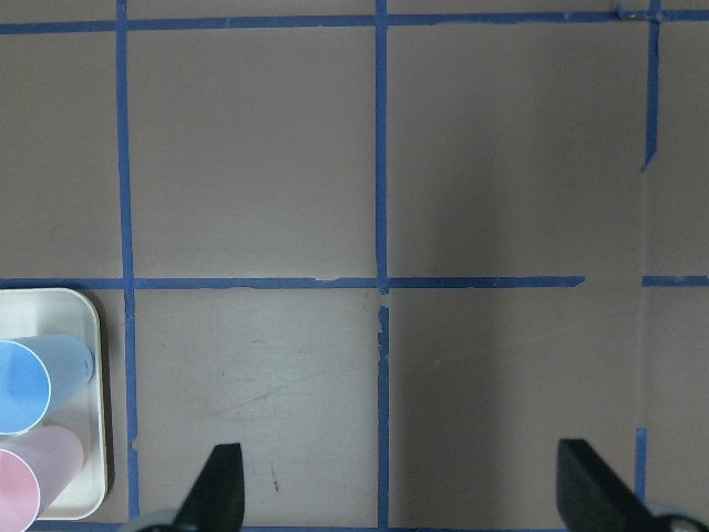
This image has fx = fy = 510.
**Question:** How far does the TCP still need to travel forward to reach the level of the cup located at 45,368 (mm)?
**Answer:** about 253 mm

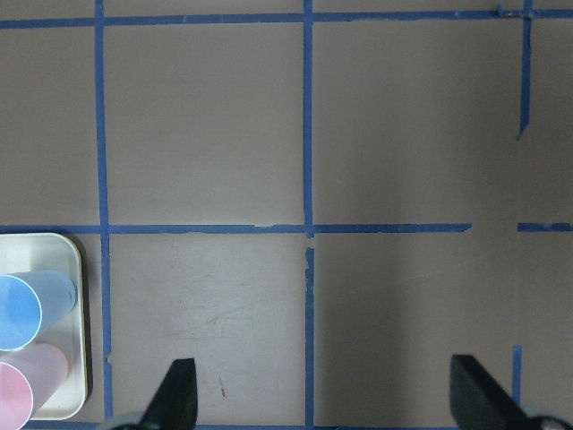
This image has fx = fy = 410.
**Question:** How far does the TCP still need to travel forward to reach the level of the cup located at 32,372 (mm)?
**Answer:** about 259 mm

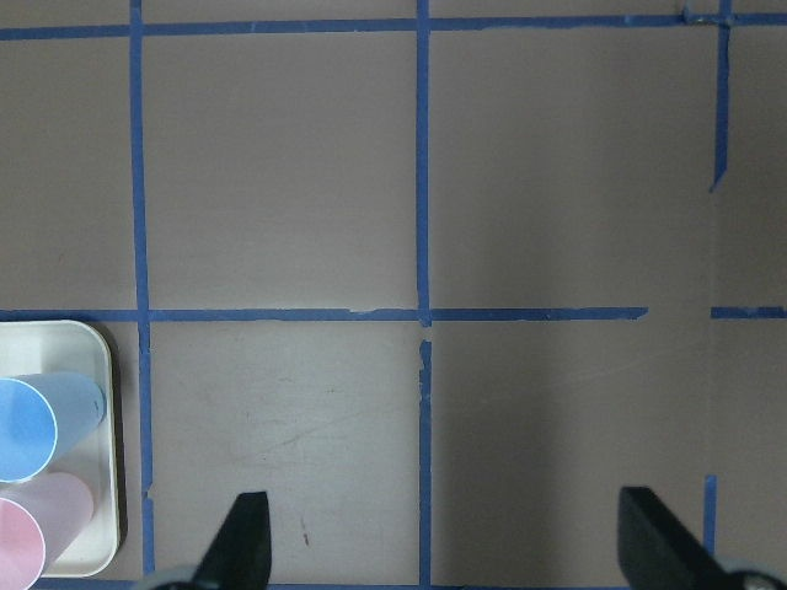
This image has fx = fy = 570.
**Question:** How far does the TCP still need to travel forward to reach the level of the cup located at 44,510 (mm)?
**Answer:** about 260 mm

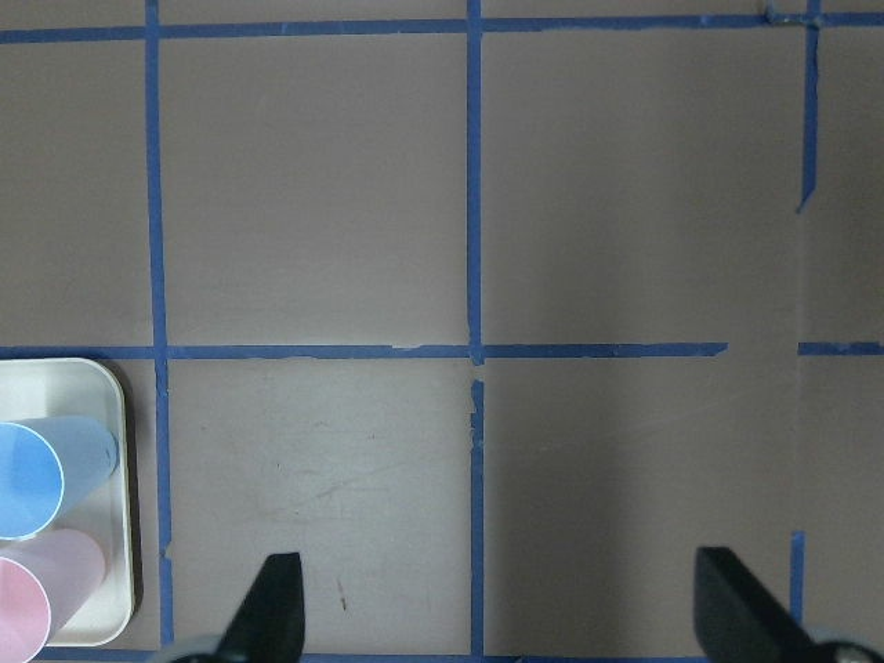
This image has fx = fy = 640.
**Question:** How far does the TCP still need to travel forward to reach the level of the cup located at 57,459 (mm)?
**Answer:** about 255 mm

